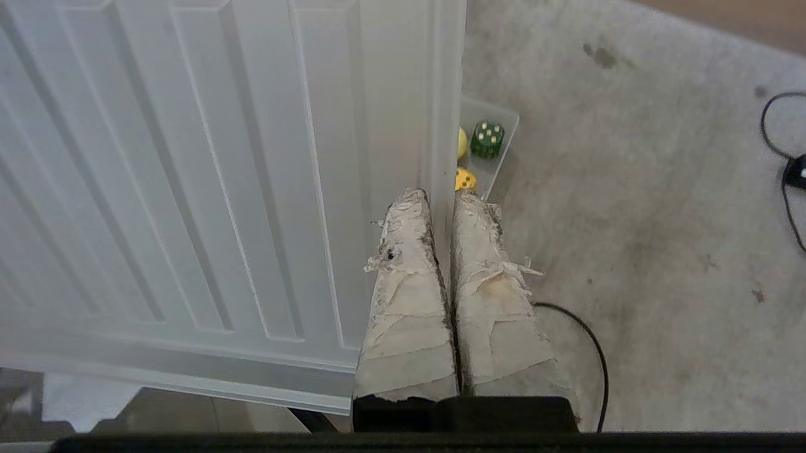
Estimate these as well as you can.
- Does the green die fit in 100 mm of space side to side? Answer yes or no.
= Yes.
